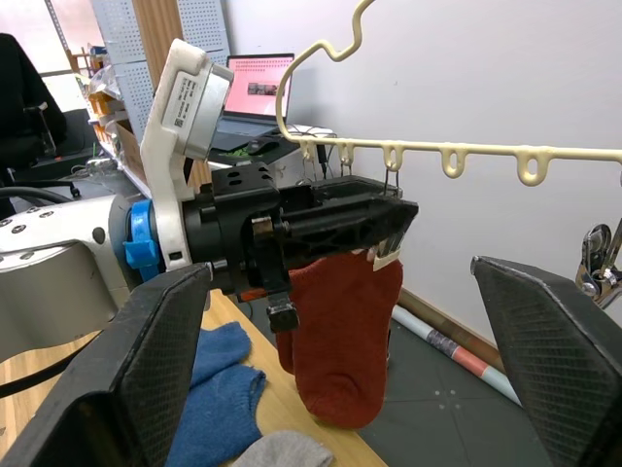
**Need the closer of the point at (246, 177) and the point at (137, 447) to the camera.
[A] the point at (137, 447)
[B] the point at (246, 177)**
[A]

**The point at (517, 332) and the point at (153, 360): distance?
[A] 10.7 cm
[B] 7.6 cm
[C] 5.4 cm**
[B]

**Estimate the real-world distance between the point at (246, 177) and the point at (567, 409).
[A] 46.4 cm
[B] 82.3 cm
[C] 26.2 cm
[D] 14.8 cm**
[D]

**Quick one: depth of the point at (153, 360)?
[A] 6.7 cm
[B] 28.3 cm
[C] 58.3 cm
[D] 13.8 cm**
[A]

**Between the point at (511, 269) and the point at (567, 409), which is nearer the lens?
[A] the point at (567, 409)
[B] the point at (511, 269)**
[A]

**Looking at this photo, what's the depth of the point at (517, 332)?
[A] 4.5 cm
[B] 8.5 cm**
[B]

